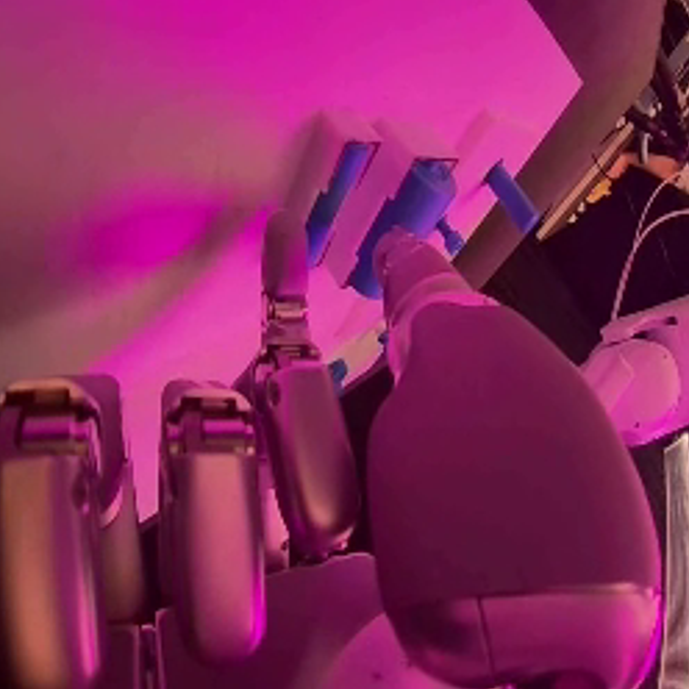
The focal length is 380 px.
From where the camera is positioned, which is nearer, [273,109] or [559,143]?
[273,109]

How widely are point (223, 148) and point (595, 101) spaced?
43.3 centimetres

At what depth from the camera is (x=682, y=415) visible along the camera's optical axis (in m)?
0.29

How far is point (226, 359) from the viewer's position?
194 millimetres

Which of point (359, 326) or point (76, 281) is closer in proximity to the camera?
point (76, 281)

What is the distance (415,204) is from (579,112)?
1.062ft

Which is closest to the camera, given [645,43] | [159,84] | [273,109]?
[159,84]

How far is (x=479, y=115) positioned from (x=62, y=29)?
0.19 meters

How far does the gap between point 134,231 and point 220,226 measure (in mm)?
31

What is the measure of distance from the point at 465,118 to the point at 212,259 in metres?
0.14

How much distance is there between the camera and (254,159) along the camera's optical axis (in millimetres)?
109

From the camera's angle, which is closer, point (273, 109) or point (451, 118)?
point (273, 109)

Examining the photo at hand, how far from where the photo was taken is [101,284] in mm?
98

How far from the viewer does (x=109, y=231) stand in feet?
0.29

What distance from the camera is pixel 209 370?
0.19 m

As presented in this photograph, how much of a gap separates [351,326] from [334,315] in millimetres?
41

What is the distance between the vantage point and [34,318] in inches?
3.38

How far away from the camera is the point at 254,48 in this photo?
81 mm

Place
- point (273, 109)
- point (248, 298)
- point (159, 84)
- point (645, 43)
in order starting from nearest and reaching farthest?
point (159, 84) < point (273, 109) < point (248, 298) < point (645, 43)

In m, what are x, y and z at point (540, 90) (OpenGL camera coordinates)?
(0.131, 0.137, -0.210)

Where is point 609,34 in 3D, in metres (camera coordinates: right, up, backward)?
(0.219, 0.205, -0.223)

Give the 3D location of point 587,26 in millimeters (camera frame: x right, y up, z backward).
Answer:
(165, 174, -188)

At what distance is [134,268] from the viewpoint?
0.10 metres
